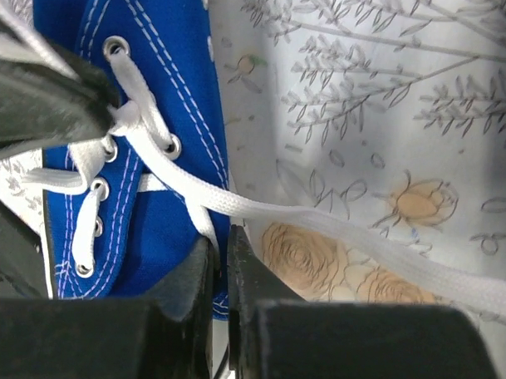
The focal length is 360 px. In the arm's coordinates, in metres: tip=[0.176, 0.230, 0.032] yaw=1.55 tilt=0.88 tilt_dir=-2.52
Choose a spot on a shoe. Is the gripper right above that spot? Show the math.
Shoe: pixel (142, 86)
Spot straight below the gripper: (256, 218)
Error right in the image ≈ -0.008 m
Error up in the image ≈ 0.058 m
Image right, in the arm's axes = (cos(yaw), sin(yaw)) = (cos(1.55), sin(1.55)) = (0.021, 1.000)
Image up, in the arm's axes = (-sin(yaw), cos(yaw)) = (-1.000, 0.021)
Move = error right × image right + error up × image up = -0.008 × (0.021, 1.000) + 0.058 × (-1.000, 0.021) = (-0.058, -0.007) m
New position = tip + move = (0.176, 0.230) + (-0.058, -0.007) = (0.118, 0.223) m
Length of the move = √((-0.058)² + (-0.007)²) = 0.058 m
Lined up (within 0.02 m)? 0.058 ≥ 0.02, so no
